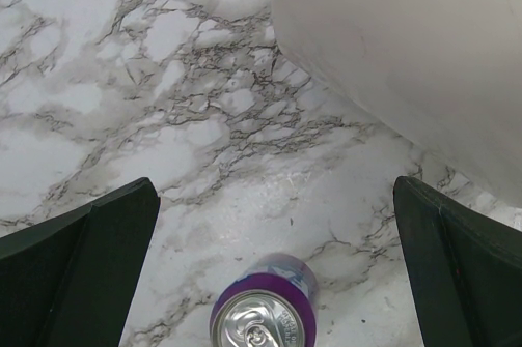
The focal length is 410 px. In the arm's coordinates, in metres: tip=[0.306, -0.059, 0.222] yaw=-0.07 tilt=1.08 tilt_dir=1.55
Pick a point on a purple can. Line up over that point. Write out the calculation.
Purple can: at (264, 316)
Where the gripper would land: (306, 204)
Offset right in the image ~ -0.019 m
Offset up in the image ~ -0.067 m
Image right, in the arm's axes = (cos(yaw), sin(yaw)) = (cos(-0.07), sin(-0.07)) = (0.998, -0.070)
Image up, in the arm's axes = (-sin(yaw), cos(yaw)) = (0.070, 0.998)
Move = offset right * image right + offset up * image up = -0.019 * (0.998, -0.070) + (-0.067) * (0.070, 0.998) = (-0.024, -0.066) m
Goal = tip + move = (0.306, -0.059) + (-0.024, -0.066) = (0.282, -0.125) m
Length of the move = sqrt((-0.024)**2 + (-0.066)**2) = 0.070 m
Lined up before moving (within 0.02 m)? 0.070 >= 0.02, so no
